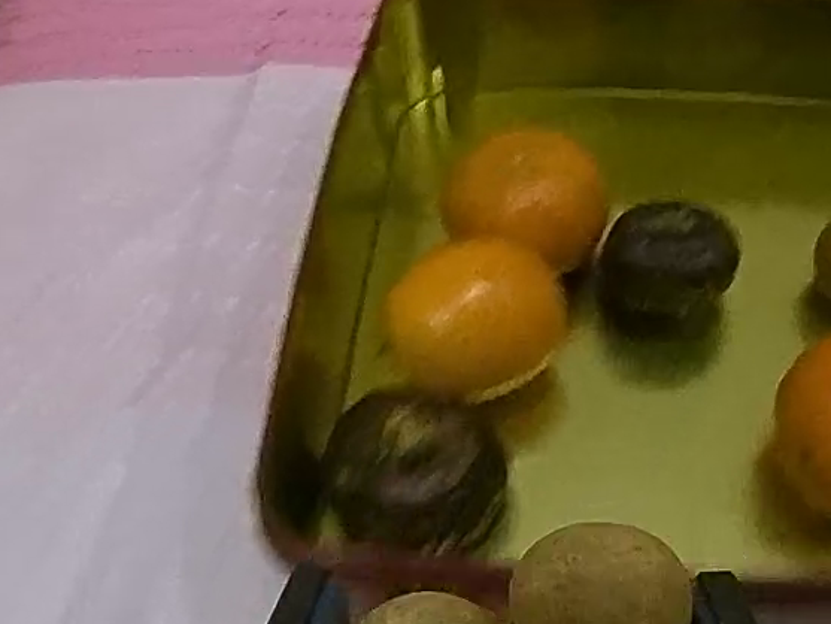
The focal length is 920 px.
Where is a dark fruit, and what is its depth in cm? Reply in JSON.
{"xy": [409, 463], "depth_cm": 17.9}
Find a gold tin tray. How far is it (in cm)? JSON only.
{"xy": [748, 93], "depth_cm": 27.3}
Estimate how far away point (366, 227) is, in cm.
23.2
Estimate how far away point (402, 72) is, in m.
0.251
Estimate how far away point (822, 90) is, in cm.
26.9
